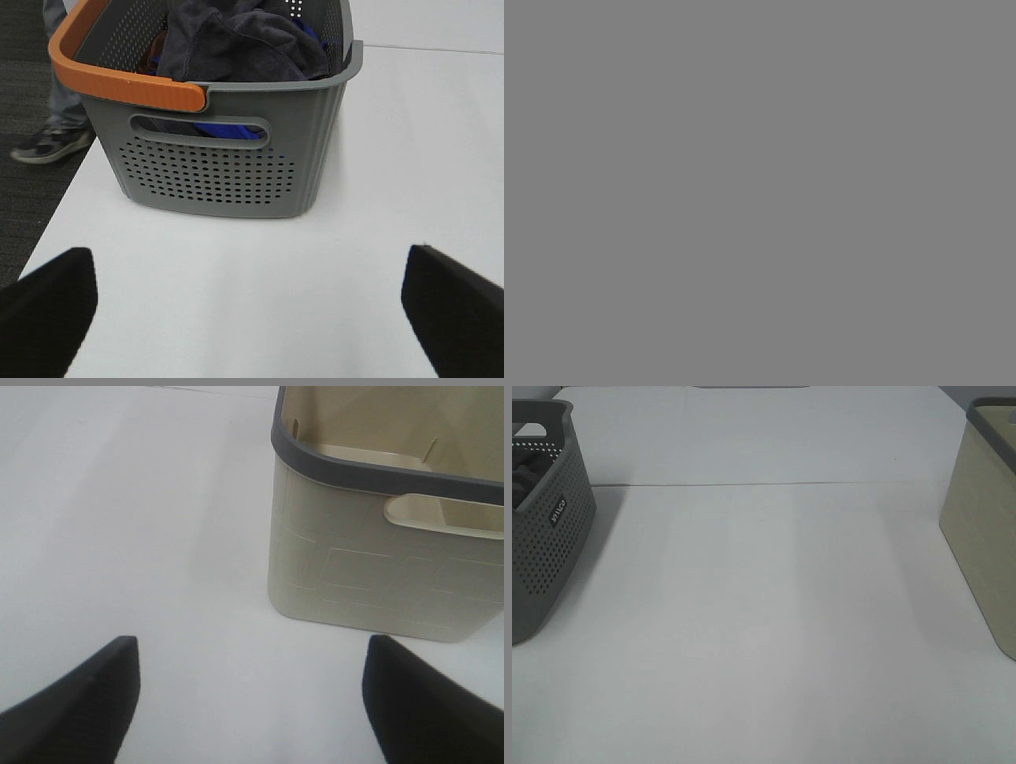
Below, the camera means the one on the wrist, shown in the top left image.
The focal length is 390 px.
<question>Give the fingertip-relative position of the towel near (236, 39), gripper frame.</question>
<answer>left by 1.0 cm, up by 5.6 cm, forward by 36.2 cm</answer>
<question>From the tips of the fingers, how far forward along the approach axis is the grey perforated basket near (236, 165)?</question>
<answer>24.1 cm</answer>
<question>Q: lateral offset of the grey perforated basket near (236, 165) from the end effector's fingertips.</question>
<answer>left by 1.0 cm</answer>
